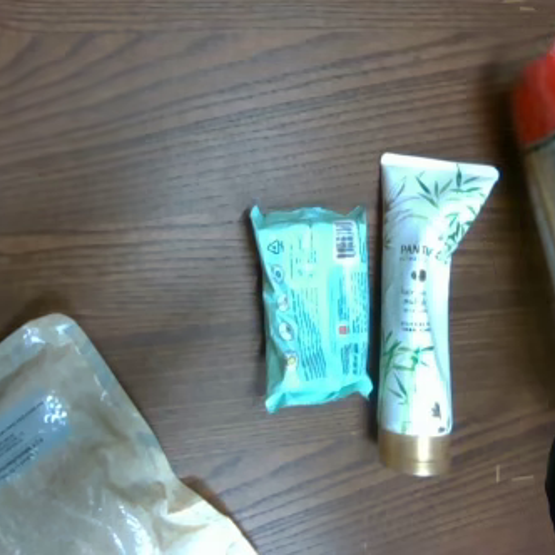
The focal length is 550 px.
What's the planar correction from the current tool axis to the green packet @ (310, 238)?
Right 35 mm; down 70 mm.

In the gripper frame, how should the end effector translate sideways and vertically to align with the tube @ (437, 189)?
Right 120 mm; down 47 mm.

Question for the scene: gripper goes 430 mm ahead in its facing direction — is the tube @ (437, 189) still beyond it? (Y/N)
N.

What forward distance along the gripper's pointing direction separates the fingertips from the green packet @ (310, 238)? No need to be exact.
245 mm.

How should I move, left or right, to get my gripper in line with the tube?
Right.

